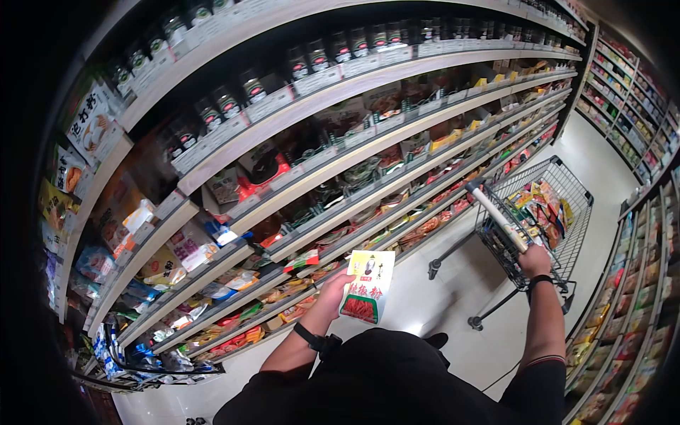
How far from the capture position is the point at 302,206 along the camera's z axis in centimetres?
70.1

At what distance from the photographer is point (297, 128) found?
55.7 cm

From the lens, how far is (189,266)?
52.5 centimetres

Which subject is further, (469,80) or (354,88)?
(469,80)

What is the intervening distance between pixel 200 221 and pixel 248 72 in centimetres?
45.0

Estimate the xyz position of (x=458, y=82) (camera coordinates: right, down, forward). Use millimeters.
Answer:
(342, -504, 622)

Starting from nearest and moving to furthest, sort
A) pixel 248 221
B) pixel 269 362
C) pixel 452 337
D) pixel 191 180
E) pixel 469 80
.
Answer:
pixel 191 180 < pixel 269 362 < pixel 248 221 < pixel 469 80 < pixel 452 337

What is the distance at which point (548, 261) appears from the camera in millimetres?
427

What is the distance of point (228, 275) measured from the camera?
664mm

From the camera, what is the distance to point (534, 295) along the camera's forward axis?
361 millimetres

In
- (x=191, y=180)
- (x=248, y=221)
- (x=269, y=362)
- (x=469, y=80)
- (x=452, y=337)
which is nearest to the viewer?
(x=191, y=180)

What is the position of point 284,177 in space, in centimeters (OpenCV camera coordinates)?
(-20.1, -10.6, 51.6)

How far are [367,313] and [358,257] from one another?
0.130m

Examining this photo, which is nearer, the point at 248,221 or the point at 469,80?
the point at 248,221

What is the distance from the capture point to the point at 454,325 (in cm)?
128.7

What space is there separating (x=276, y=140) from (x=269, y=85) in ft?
0.556

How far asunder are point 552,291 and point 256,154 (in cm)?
77.6

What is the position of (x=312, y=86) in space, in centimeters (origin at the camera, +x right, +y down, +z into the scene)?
(-10.5, -26.9, 36.9)

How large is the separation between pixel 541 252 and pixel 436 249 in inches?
45.22

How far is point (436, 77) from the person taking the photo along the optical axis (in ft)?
1.937

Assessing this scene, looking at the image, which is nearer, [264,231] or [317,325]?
[317,325]

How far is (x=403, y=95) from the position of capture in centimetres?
54.9

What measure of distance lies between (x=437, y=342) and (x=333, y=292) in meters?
1.218
